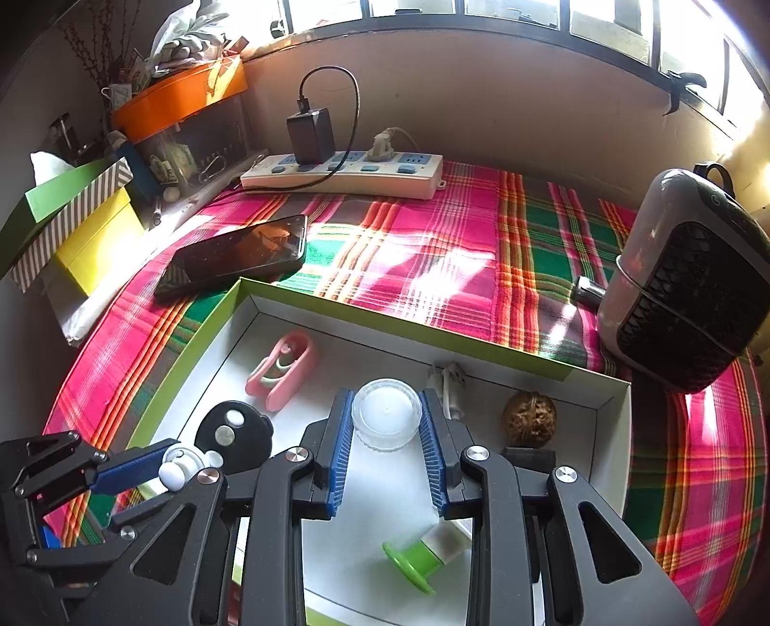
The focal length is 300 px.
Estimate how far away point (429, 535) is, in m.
0.10
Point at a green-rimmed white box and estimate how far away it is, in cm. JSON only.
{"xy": [252, 305], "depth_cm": 19.5}
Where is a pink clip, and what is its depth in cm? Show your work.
Position in the image: (279, 374)
Opposite edges: (267, 356), (301, 384)
Size in pixels = sqrt((301 - 267)^2 + (384 - 356)^2) = 44 px
Actual size: about 2.5 cm
Depth = focal length * actual size / size in pixels = 300 * 2.5 / 44 = 17.0 cm
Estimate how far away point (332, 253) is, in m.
0.24
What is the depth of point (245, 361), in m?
0.18
